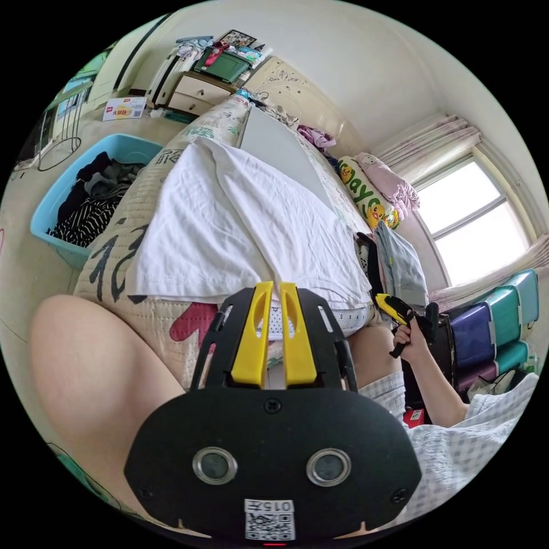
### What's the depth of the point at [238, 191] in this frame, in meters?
approximately 0.312 meters

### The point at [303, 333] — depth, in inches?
approximately 3.2 inches

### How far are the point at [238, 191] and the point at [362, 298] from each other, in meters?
approximately 0.550 meters

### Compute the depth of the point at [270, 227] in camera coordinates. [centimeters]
approximately 31.7 centimeters

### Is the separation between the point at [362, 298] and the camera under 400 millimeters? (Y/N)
N

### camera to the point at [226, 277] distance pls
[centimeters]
approximately 24.4 centimeters

